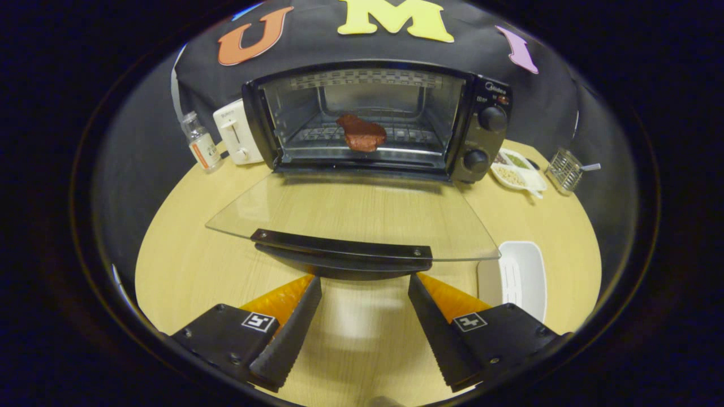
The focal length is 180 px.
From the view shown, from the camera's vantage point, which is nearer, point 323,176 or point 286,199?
point 286,199

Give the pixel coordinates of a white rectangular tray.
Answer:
[517,277]

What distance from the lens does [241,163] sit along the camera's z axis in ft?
1.023

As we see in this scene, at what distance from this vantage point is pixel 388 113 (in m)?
0.359

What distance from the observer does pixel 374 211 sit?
0.764ft

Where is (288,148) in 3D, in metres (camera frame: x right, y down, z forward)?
(-0.123, -0.104, 0.255)

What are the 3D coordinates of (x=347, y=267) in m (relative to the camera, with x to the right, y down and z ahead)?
(-0.014, 0.050, 0.123)

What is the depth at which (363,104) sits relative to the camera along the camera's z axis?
14.07 inches

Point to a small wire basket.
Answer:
[564,169]

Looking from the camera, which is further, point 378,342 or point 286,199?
point 286,199

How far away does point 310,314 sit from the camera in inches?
4.09

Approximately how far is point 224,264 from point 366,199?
223 millimetres

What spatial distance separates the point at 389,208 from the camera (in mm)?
236

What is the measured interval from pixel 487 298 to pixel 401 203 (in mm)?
174

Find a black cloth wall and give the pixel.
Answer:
(141, 135)

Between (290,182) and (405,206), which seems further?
(290,182)

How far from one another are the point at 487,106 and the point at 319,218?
261 mm

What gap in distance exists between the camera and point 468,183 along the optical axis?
26.9cm

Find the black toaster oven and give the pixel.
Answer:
(376, 121)

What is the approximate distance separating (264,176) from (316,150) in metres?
0.126

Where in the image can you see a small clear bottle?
[200,142]

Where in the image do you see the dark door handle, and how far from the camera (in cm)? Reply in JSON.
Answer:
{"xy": [342, 254], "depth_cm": 12.3}

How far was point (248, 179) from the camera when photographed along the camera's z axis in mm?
295
